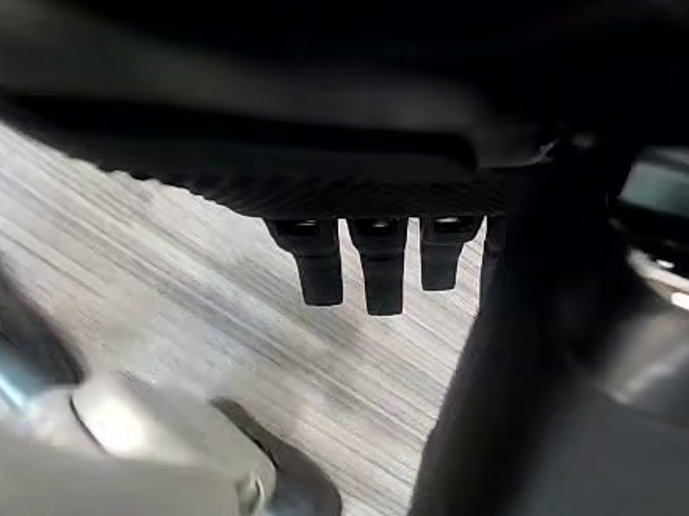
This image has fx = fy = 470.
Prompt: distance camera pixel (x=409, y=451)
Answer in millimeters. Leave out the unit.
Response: 507

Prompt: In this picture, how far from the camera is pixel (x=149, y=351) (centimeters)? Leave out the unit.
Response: 53

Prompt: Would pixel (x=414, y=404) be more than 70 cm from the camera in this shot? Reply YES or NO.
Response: NO.

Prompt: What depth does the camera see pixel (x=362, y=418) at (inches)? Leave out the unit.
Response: 20

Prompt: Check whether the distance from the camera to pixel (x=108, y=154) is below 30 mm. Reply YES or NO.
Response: NO.

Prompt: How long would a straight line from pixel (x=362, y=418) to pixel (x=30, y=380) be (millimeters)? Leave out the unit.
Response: 314

